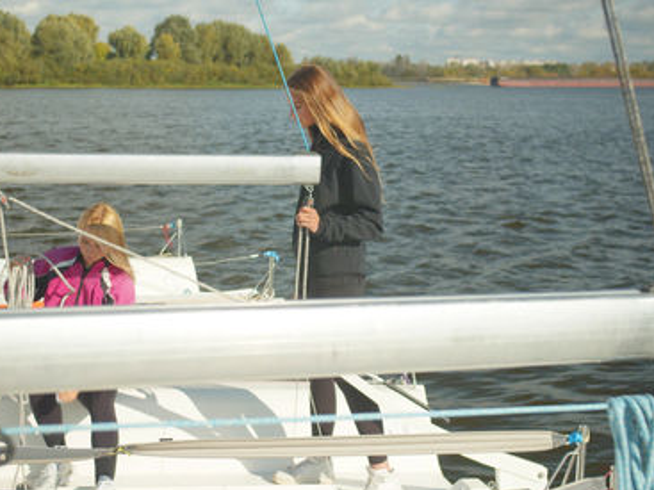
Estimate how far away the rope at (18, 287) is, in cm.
281.4
